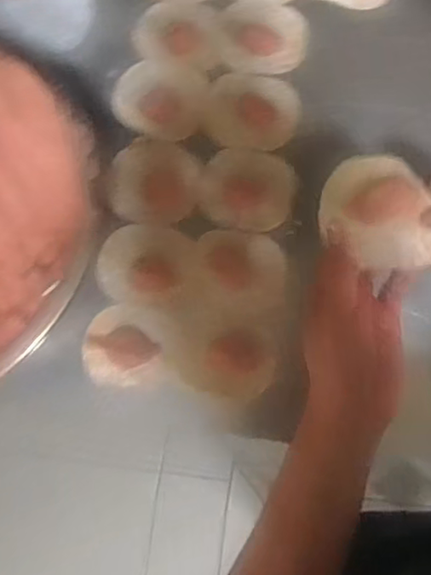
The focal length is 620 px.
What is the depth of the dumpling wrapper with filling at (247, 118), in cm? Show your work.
Edge pixels: (204, 112), (301, 112)
Real size ≈ 9.1 cm
Size in pixels = 301 − 204 = 97 px
Distance = focal length × real size / size in pixels = 620 × 9.1 / 97 = 58.2 cm
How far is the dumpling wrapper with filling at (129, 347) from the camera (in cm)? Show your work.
Edge pixels: (82, 347), (164, 347)
Real size ≈ 7.1 cm
Size in pixels = 164 − 82 = 82 px
Distance = focal length × real size / size in pixels = 620 × 7.1 / 82 = 53.7 cm
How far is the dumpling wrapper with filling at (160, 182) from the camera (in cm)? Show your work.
Edge pixels: (108, 183), (201, 183)
Real size ≈ 8.4 cm
Size in pixels = 201 − 108 = 93 px
Distance = focal length × real size / size in pixels = 620 × 8.4 / 93 = 56.0 cm
